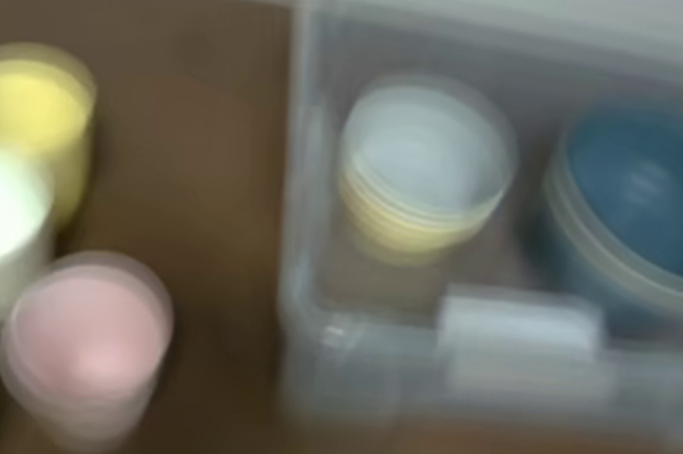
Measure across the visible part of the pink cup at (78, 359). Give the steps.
True span ≈ 12.1 cm
Edge pixels: (46, 423), (129, 258)
Span in the image = √((129 − 46)² + (423 − 258)²) = 185 px
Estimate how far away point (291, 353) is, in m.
0.37
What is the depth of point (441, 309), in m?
0.47
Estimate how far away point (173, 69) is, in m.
0.54
